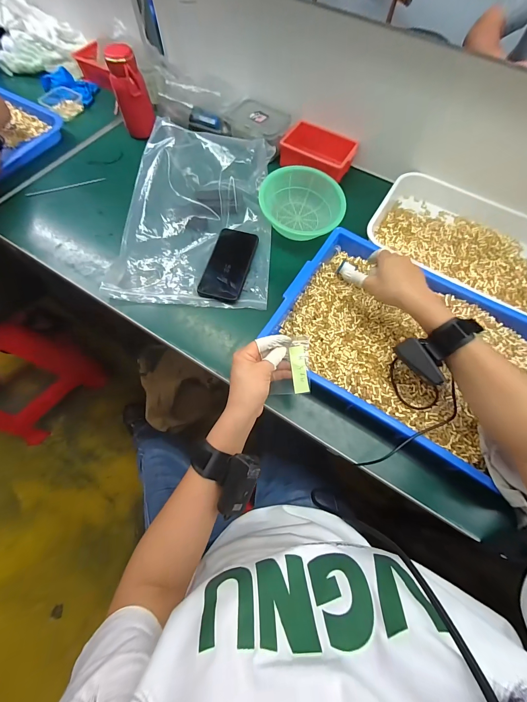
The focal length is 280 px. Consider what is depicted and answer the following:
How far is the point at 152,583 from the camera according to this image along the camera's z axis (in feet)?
0.964

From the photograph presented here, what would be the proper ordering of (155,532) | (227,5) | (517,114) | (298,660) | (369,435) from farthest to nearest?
(227,5), (517,114), (369,435), (155,532), (298,660)

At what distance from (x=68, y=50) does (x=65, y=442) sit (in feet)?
4.194

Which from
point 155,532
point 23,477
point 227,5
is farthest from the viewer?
point 23,477

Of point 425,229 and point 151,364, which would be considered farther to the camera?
point 151,364

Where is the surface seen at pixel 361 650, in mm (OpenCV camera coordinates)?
(68, 207, 193)

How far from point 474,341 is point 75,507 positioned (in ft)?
4.458

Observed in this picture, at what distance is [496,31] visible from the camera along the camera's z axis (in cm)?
77.7

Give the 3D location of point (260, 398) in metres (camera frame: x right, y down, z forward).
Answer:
(-0.003, 0.060, 0.354)

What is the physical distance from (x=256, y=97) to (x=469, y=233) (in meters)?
0.611

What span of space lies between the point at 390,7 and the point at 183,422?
2.070m

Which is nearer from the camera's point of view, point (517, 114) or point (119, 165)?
point (517, 114)

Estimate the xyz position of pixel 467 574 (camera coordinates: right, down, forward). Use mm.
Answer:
(275, 301, 377)

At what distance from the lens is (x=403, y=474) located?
45.1cm

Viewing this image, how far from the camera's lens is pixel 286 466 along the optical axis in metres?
0.593

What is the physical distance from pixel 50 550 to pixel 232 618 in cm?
123.1

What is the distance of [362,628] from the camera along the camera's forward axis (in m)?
0.206

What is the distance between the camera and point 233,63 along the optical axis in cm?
65.9

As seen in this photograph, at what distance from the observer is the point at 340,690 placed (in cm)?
17.2

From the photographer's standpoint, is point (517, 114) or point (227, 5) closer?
point (517, 114)

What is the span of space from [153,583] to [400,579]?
24.3cm

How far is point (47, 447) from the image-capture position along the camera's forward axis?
3.701ft

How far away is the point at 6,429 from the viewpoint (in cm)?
103.0
